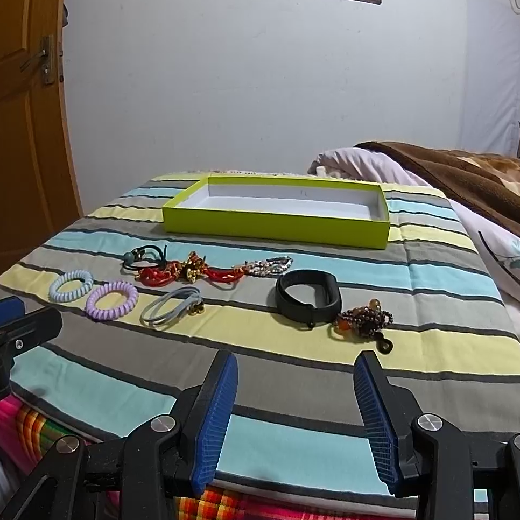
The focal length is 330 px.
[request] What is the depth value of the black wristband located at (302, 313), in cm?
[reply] 25.4
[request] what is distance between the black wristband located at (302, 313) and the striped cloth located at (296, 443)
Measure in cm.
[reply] 10.9
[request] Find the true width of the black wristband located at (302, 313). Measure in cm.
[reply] 5.1
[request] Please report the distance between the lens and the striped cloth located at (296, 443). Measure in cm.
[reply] 16.7
